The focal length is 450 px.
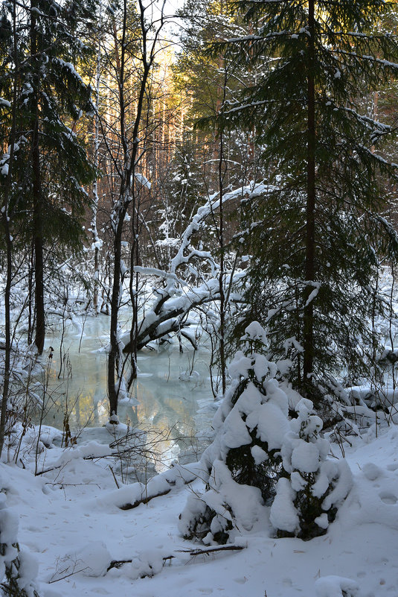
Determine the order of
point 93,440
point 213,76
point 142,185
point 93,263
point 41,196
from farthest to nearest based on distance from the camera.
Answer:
1. point 93,263
2. point 213,76
3. point 41,196
4. point 142,185
5. point 93,440

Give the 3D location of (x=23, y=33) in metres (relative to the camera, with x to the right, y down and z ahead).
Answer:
(-3.79, -5.70, 9.62)

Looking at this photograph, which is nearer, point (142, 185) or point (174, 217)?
point (142, 185)

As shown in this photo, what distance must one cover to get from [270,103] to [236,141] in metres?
8.93

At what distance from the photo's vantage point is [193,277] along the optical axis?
18.2 m

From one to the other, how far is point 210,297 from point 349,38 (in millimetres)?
6074

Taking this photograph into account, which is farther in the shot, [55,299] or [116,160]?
[55,299]

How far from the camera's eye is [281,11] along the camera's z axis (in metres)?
5.46

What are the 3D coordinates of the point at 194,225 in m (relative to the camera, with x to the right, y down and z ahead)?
(-0.10, -1.69, 10.34)

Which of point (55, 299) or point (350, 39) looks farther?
point (55, 299)

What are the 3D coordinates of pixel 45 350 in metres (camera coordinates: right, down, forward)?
(-3.93, 1.33, 11.39)

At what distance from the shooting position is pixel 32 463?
534cm

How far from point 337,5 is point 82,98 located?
228 inches

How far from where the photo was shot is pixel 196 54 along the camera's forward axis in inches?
289

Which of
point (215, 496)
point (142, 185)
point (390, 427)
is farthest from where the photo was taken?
point (142, 185)

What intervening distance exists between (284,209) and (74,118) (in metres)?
5.70

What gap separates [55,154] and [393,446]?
30.8ft

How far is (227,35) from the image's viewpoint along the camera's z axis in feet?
31.7

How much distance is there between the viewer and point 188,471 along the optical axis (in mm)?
4645

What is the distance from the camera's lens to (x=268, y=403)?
136 inches

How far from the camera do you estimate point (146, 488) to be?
4.52 metres

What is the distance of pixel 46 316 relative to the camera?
11984mm

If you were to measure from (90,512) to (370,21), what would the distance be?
6.60m
